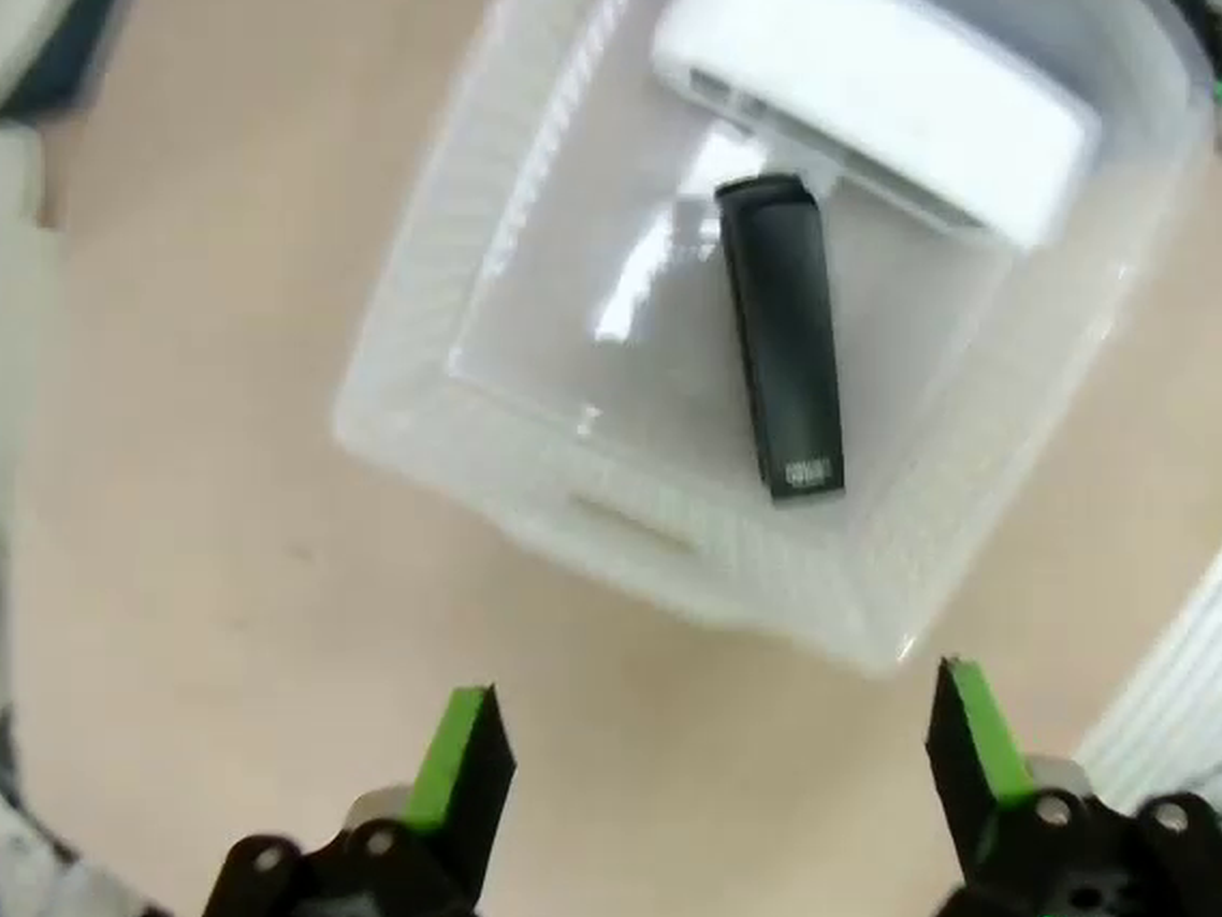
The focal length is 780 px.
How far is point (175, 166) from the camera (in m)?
0.287
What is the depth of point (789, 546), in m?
0.311
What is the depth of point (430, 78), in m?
0.276
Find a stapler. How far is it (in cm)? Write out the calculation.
Location: (784, 366)
Opposite edges: (764, 177), (809, 496)
Size in pixels = √((809 − 764)² + (496 − 177)²) = 322 px
Physical size ≈ 11.8 cm
Depth = focal length × physical size ÷ size in pixels = 780 × 11.8 ÷ 322 = 28.6 cm
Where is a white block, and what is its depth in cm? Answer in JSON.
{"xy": [881, 76], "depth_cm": 20.4}
